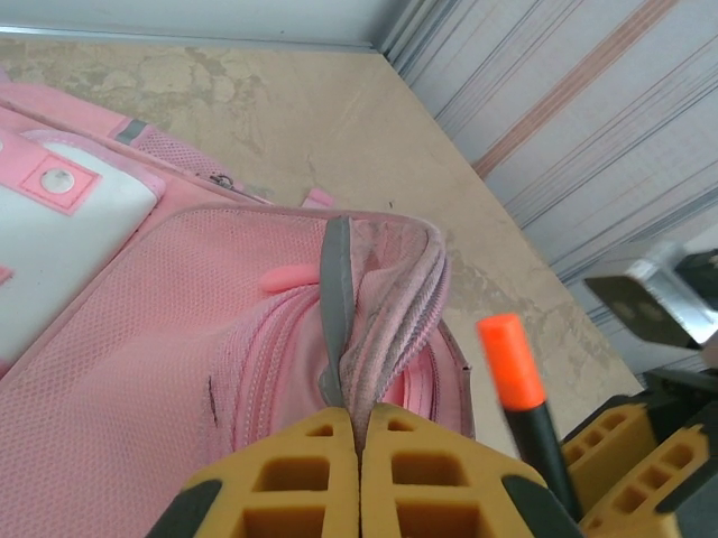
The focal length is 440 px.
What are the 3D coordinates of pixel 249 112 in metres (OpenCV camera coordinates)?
(-0.112, -0.165, 0.462)

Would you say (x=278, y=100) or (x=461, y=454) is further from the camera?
(x=278, y=100)

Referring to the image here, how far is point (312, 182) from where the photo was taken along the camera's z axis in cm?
45.9

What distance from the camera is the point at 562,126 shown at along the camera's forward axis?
64.2 centimetres

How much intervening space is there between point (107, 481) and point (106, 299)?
8.7 cm

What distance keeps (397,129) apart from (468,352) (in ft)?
1.073

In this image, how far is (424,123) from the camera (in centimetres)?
66.6

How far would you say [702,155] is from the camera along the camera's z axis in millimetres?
545

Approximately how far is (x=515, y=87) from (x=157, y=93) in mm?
515

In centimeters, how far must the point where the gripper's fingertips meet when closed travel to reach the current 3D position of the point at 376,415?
1.1

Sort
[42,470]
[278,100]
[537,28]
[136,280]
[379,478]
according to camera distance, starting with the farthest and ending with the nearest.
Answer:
1. [537,28]
2. [278,100]
3. [136,280]
4. [42,470]
5. [379,478]

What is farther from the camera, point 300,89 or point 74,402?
point 300,89

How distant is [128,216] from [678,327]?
26.4 cm

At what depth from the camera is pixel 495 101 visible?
0.697 meters

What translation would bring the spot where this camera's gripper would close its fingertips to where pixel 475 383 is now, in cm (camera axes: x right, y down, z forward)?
(11.6, 7.9, 34.0)

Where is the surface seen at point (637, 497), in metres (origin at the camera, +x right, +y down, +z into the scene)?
(0.086, 0.070, 0.133)

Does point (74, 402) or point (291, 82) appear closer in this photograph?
point (74, 402)

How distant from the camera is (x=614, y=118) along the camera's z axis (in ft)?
1.952

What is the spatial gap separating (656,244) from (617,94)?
545 millimetres

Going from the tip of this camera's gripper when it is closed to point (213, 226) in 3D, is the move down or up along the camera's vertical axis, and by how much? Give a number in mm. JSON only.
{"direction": "up", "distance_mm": 60}

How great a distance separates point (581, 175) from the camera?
2.117 feet

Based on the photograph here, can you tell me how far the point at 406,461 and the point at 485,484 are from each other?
15 mm

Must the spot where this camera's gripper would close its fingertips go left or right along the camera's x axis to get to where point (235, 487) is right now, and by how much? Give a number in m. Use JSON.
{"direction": "left", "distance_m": 0.019}

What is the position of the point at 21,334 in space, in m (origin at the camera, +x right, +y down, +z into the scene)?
(-0.157, 0.031, 0.205)

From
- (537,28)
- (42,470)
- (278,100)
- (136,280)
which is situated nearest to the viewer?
(42,470)

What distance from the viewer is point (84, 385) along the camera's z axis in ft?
0.658

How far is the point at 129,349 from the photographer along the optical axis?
0.705ft
